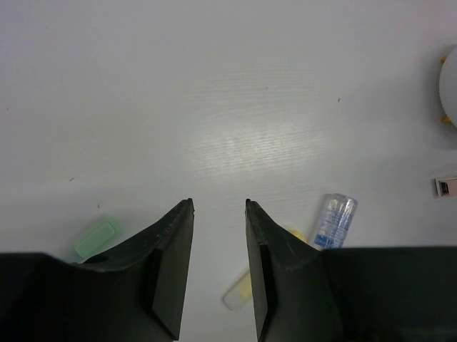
After a forward step of 50 mm, would the gripper's fingertips sit beyond the yellow pen at (239, 292)? Answer: Yep.
The yellow pen at (239, 292) is where the green pen at (98, 237) has to end up. Which way does it move, left or right? Answer: Right.
With respect to the picture, does the green pen at (98, 237) head down or up to reach the yellow pen at (239, 292)? Answer: Down.
